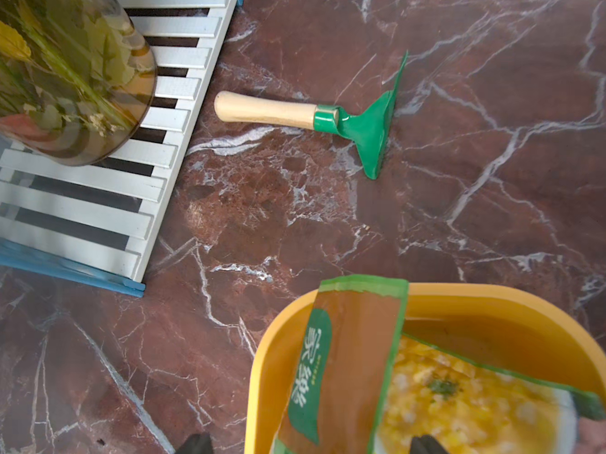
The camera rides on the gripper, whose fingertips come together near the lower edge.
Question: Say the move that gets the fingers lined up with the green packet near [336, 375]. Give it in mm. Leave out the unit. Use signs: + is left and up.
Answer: [-9, 11]

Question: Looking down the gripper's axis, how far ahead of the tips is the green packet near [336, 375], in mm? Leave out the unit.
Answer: 17

